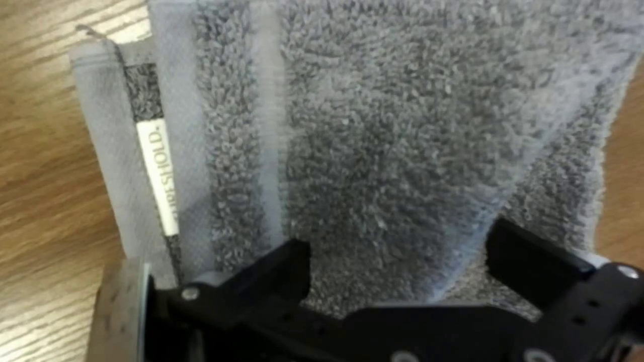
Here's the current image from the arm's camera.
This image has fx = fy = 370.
**Question:** What is the distance between the camera and the white tag at x=157, y=176? Use a full sentence.
**Answer:** The camera sees the white tag at x=157, y=176 at a depth of 12.5 centimeters.

**Question:** Give me the range from the camera to the spot at pixel x=512, y=150. Use a full sentence.
**Answer:** The depth at the spot at pixel x=512, y=150 is 12.7 centimeters.

**Question:** In this photo, does the towel at x=383, y=125 lie less than 6 centimeters from the point the shot was taken from? True or false?
**Answer:** false

